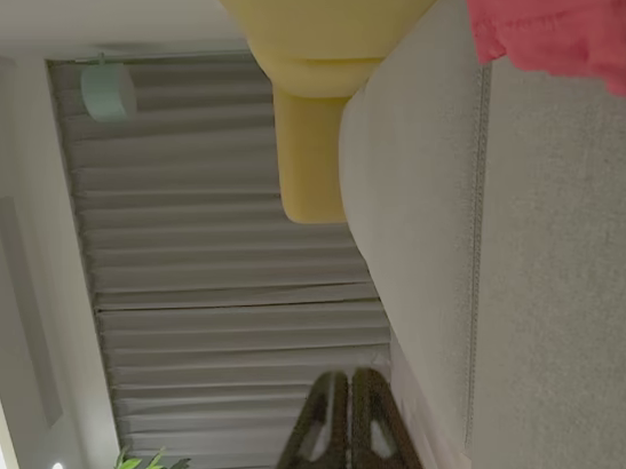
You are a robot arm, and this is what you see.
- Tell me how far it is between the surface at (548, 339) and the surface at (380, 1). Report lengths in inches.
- 29.2 inches.
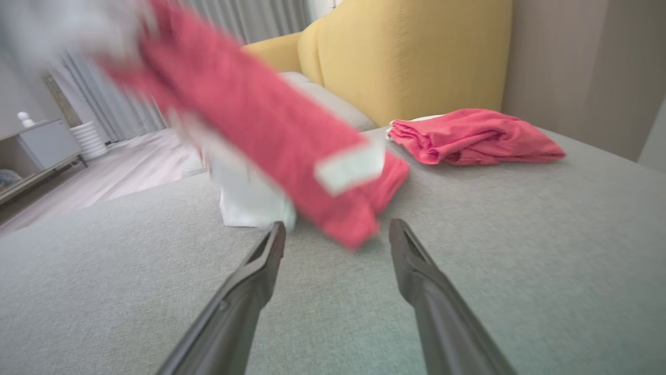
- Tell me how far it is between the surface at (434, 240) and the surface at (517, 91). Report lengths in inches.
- 24.2 inches.
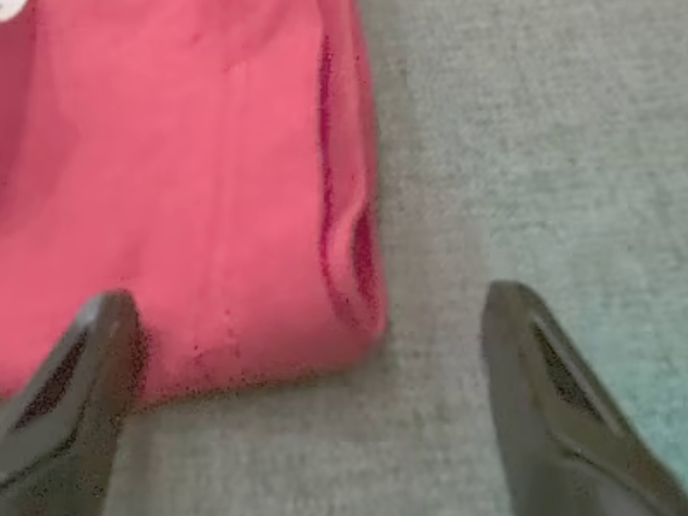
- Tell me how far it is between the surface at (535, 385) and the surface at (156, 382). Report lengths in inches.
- 1.7 inches.
